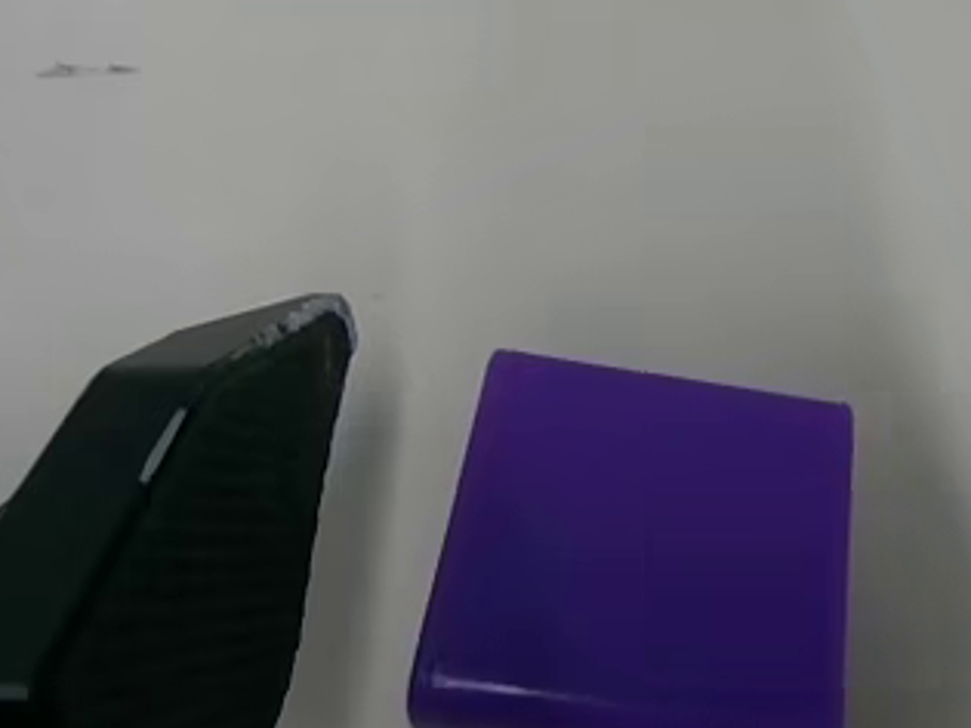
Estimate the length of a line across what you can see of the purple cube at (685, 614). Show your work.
Actual size ≈ 3.0 cm
Endpoints: (436, 575), (847, 640)
Size in pixels = √((847 − 436)² + (640 − 575)²) = 416 px
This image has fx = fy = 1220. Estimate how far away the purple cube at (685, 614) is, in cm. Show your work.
Distance = focal length × actual size / size in pixels = 1220 × 3.0 / 416 = 8.8 cm
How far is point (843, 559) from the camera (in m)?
0.09
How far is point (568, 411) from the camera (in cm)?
9.7
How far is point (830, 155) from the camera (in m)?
0.16
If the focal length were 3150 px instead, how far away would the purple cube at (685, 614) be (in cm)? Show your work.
Distance = focal length × actual size / size in pixels = 3150 × 3.0 / 416 = 22.7 cm
